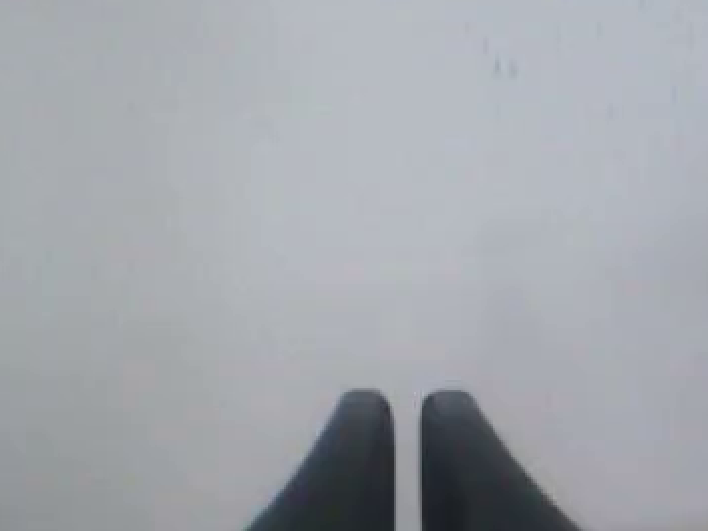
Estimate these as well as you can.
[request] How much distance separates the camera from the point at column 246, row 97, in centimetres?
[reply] about 61.9 centimetres
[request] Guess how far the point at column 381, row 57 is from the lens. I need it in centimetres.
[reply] about 60.9 centimetres
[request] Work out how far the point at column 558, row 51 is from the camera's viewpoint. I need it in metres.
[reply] about 0.603 metres
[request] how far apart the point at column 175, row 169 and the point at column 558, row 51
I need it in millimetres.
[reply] about 251 millimetres
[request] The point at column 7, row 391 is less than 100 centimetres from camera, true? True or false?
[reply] true
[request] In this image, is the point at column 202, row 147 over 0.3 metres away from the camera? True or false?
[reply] true
